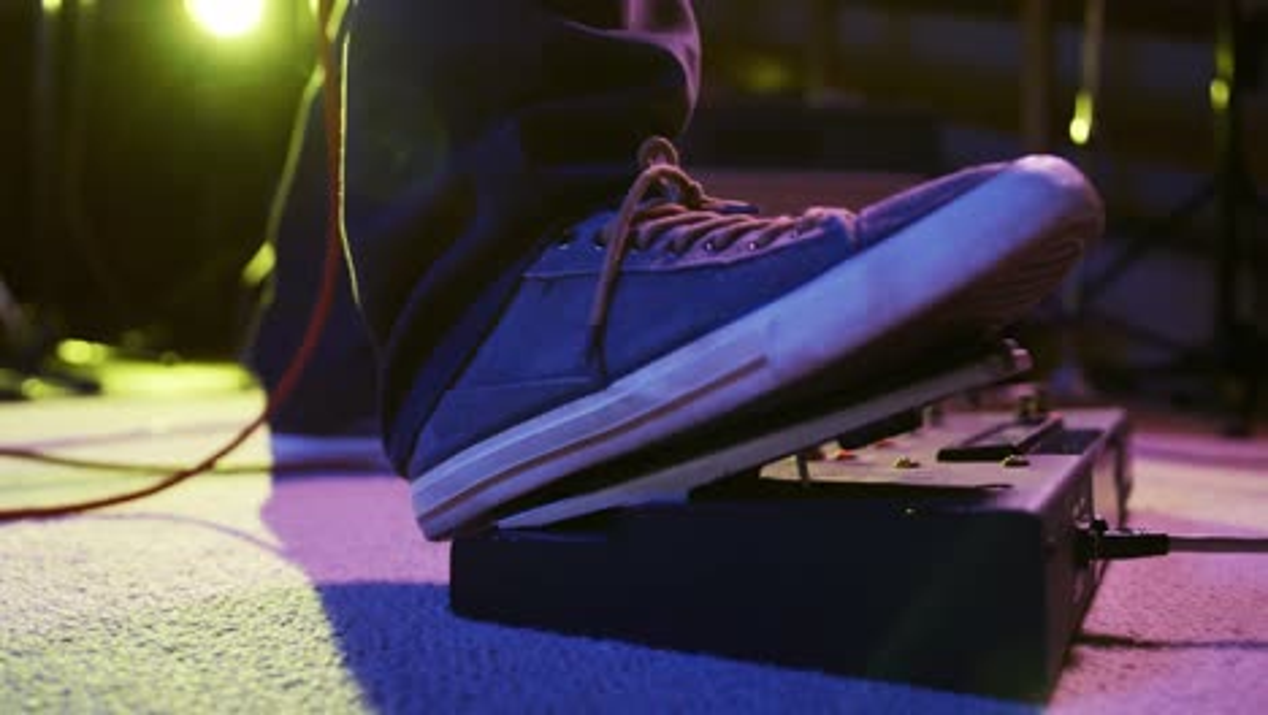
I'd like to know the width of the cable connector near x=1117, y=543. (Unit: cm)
Roughly 1.3 cm.
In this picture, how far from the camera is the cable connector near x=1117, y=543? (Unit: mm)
The camera is 849 mm from the cable connector near x=1117, y=543.
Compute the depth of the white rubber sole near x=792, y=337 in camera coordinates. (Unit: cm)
74.7 cm or so.
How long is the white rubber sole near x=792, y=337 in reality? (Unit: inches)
It measures roughly 11.4 in.
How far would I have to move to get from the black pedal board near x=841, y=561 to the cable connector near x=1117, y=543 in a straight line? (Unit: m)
Around 0.171 m, point to point.
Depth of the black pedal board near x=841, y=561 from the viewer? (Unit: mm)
742 mm from the camera.
